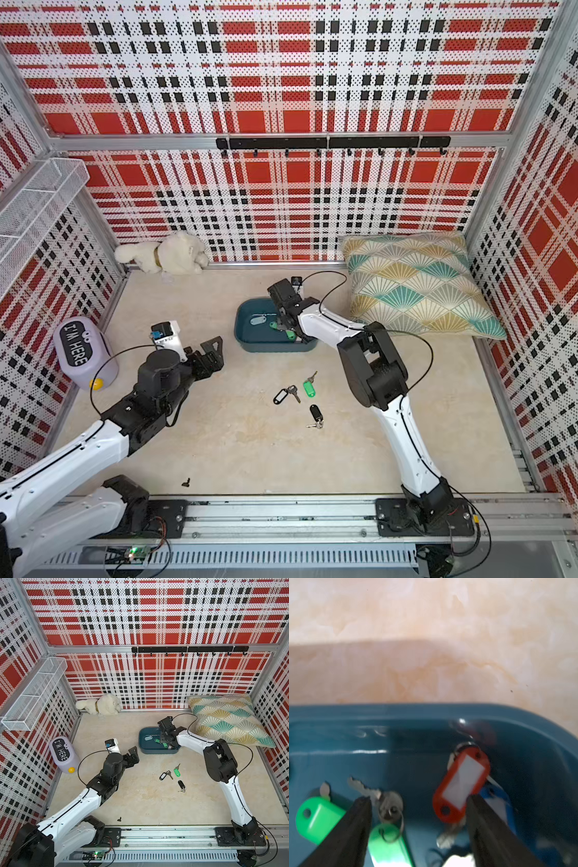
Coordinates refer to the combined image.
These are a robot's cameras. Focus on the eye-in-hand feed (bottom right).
find the forward offset of the red tag @ (460, 786) from the fingertips along the gripper's axis
Answer: Around 1.8cm to go.
Is the pointing axis of your fingers within 4cm of the blue tag @ (497, 800)?
Answer: no
How far is the blue tag @ (497, 800) beyond where the jaws currently end, along the gripper axis?
Answer: Roughly 1.2cm.
Please check if the fingers are aligned to the bare key @ (379, 794) within 5cm.
Answer: yes
how far up or down should you move the gripper, in its own frame, to line up on the green tag @ (385, 845)?
Answer: Shift 3.1cm down to line up.
